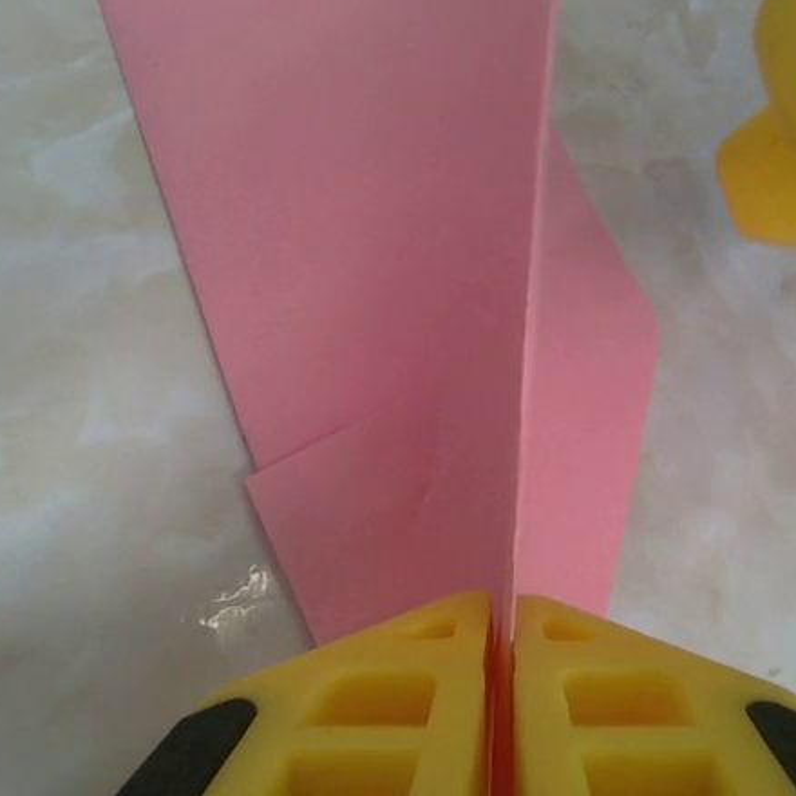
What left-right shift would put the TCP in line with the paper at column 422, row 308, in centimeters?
1.6 cm left
